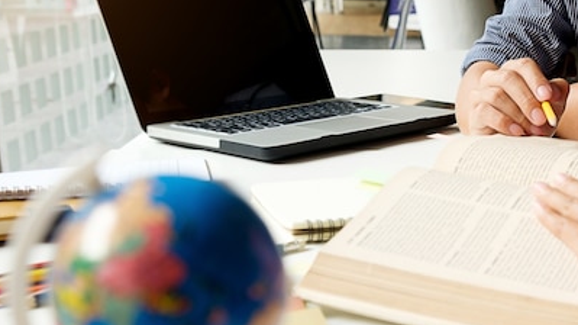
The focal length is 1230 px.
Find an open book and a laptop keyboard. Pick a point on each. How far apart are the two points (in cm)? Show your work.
Open book: at (523, 267), depth: about 85.7 cm
Laptop keyboard: at (281, 116), depth: about 137.1 cm
Offset in the image plane: about 27.4 cm
Depth offset = 137.1 - 85.7 = 51.4 cm
Distance = sqrt(offset in the image plane^2 + depth offset^2) = sqrt(27.4^2 + 51.4^2) = 58.2 cm
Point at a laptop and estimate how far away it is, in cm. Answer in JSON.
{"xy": [233, 61], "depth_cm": 138.1}
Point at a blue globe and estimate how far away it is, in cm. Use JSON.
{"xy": [167, 289], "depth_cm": 58.7}
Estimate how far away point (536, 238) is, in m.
0.897
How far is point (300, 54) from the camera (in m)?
1.470
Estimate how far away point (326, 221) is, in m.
0.976
